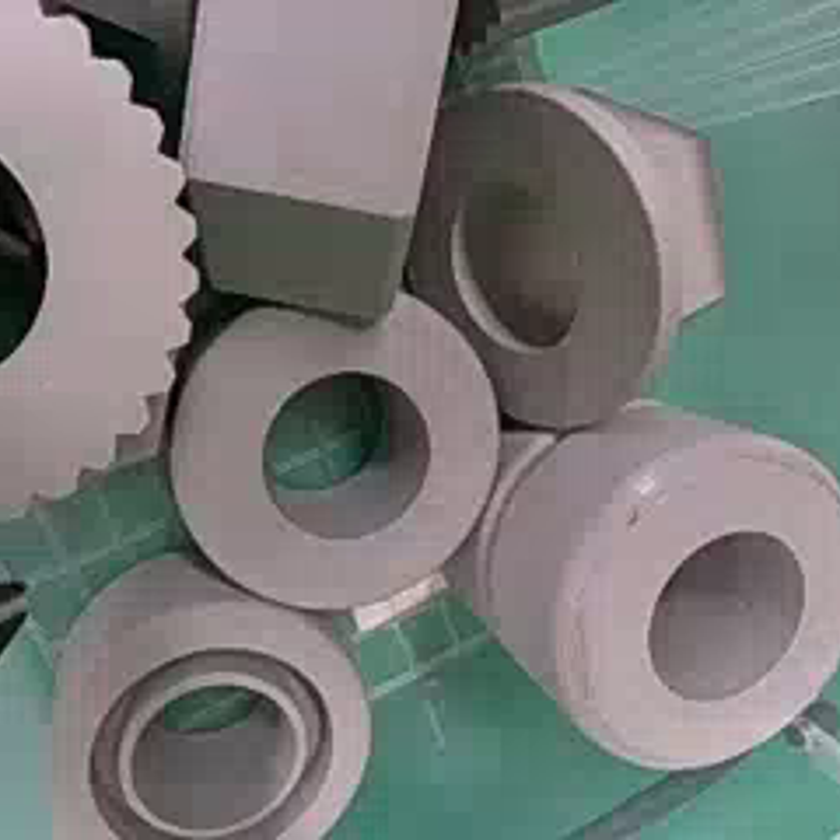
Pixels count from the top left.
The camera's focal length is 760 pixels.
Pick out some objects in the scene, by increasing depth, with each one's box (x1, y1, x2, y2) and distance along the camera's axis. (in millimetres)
gray hollow cylinder: [182, 0, 458, 322], 150 mm
gray hollow cylinder: [410, 84, 724, 430], 200 mm
gray hollow cylinder: [52, 556, 371, 840], 215 mm
gray hollow cylinder: [172, 294, 500, 609], 225 mm

